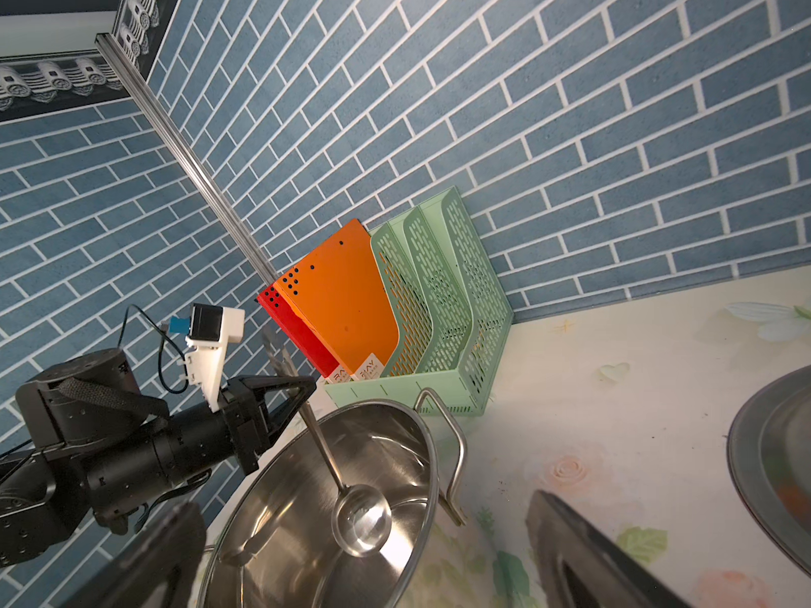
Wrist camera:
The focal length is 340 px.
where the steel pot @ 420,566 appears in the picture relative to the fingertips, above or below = below
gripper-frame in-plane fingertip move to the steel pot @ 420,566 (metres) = 0.047 to the right; 0.182 down
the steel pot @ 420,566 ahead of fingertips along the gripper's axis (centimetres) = 8.7
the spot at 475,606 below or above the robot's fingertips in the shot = below
